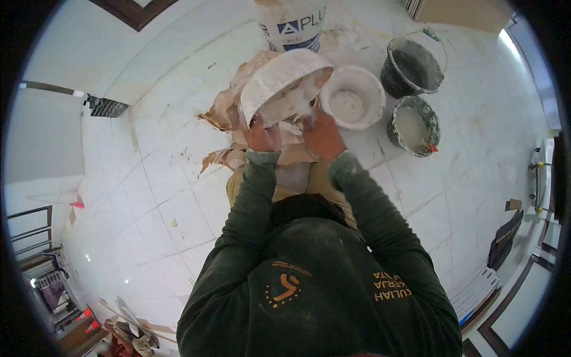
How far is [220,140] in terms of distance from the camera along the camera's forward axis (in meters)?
0.833

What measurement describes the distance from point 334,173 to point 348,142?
533 millimetres

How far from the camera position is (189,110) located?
0.820 meters

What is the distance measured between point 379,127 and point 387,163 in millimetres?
173

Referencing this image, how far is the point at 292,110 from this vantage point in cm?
36.7

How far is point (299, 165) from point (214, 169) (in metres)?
0.395

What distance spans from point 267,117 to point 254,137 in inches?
2.75

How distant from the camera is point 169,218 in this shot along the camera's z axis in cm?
87.4

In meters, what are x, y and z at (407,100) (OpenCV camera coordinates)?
(0.490, -0.309, 0.578)

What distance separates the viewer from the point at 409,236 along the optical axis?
0.887 feet

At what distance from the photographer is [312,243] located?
327 millimetres

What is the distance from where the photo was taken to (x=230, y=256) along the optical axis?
11.57 inches

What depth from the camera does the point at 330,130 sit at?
32.7 centimetres

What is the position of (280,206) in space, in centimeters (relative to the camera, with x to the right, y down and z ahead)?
(-1.3, 7.7, 48.8)

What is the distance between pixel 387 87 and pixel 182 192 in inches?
45.47

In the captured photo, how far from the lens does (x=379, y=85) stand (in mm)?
576

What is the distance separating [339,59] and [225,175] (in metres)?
0.794

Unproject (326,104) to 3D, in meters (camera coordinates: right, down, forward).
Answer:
(0.149, -0.268, 0.629)
